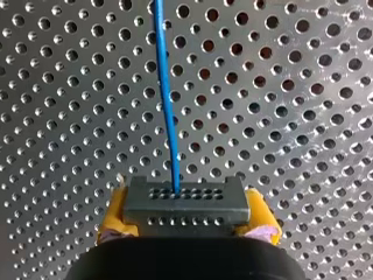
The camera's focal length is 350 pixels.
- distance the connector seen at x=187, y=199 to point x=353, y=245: 0.246 meters.
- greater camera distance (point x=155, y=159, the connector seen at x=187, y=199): Point x=155, y=159.
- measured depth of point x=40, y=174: 0.314 meters.
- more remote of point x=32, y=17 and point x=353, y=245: Point x=353, y=245.
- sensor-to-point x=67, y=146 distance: 0.298 meters.
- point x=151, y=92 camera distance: 0.273 meters.
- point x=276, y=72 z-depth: 0.253 meters.
